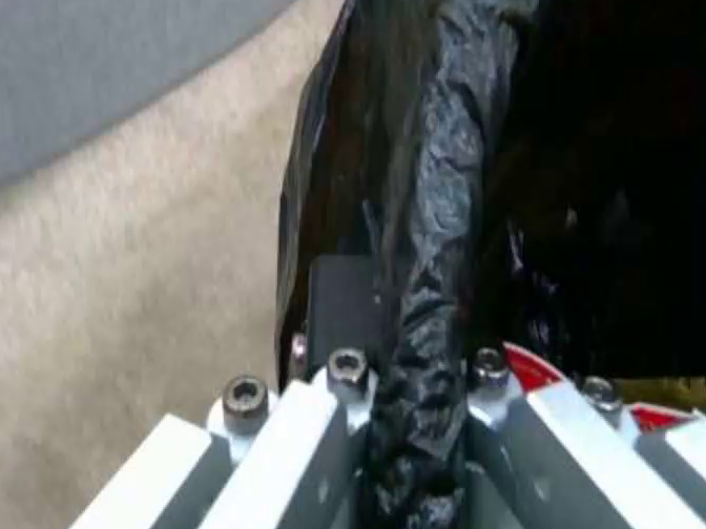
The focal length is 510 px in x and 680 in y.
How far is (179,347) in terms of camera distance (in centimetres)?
45.4

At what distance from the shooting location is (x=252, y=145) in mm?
585

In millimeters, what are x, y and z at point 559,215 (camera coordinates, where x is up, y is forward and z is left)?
(19, 269, -108)

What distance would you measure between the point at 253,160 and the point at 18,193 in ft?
0.780

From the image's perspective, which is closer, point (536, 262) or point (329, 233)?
point (329, 233)

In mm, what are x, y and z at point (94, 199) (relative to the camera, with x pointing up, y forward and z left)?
(49, 507, 262)

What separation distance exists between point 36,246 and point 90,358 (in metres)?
0.111

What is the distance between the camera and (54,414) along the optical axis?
40.6 centimetres

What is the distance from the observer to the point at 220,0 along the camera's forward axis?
0.588 metres

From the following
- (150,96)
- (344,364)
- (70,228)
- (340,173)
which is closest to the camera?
(344,364)

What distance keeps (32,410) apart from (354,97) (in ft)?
1.284

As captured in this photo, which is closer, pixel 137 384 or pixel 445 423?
pixel 445 423

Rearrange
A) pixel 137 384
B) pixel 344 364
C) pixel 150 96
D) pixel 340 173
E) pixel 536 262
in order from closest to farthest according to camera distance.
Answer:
pixel 344 364 < pixel 340 173 < pixel 536 262 < pixel 137 384 < pixel 150 96

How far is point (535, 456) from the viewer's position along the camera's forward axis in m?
0.087

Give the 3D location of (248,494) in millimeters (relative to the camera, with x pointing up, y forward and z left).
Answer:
(-25, 73, 15)

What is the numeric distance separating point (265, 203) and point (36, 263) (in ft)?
0.731

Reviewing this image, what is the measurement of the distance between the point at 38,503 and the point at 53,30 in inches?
12.05

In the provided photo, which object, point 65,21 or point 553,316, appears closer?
point 553,316

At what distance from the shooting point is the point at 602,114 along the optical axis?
229 millimetres

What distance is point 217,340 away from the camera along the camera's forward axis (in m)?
0.465

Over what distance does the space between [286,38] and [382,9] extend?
598 millimetres

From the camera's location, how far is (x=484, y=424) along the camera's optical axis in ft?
0.320

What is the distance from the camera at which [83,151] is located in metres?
0.531
